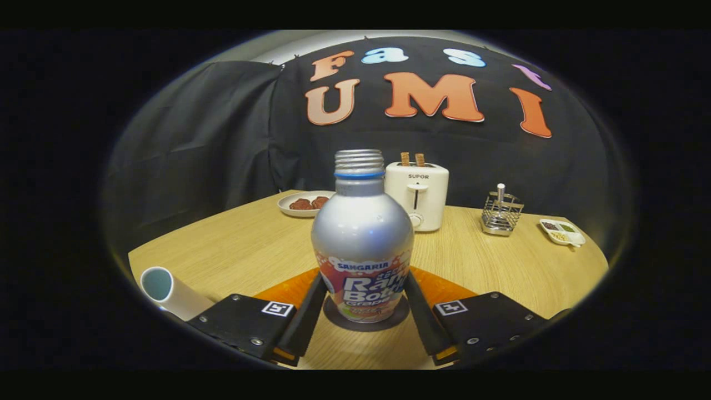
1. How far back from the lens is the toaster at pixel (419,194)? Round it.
33 centimetres.
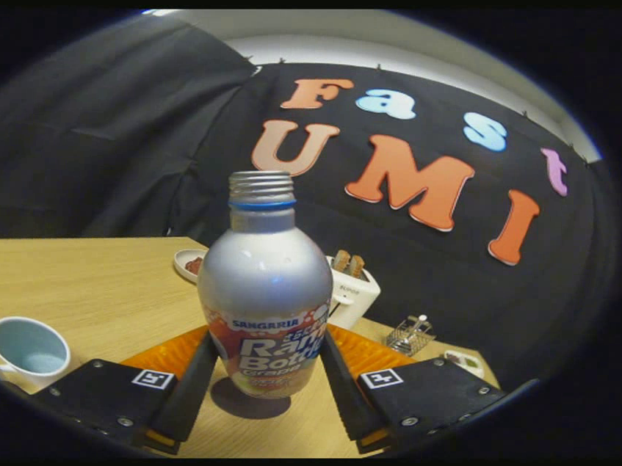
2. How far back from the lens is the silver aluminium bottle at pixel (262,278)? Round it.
8 centimetres.
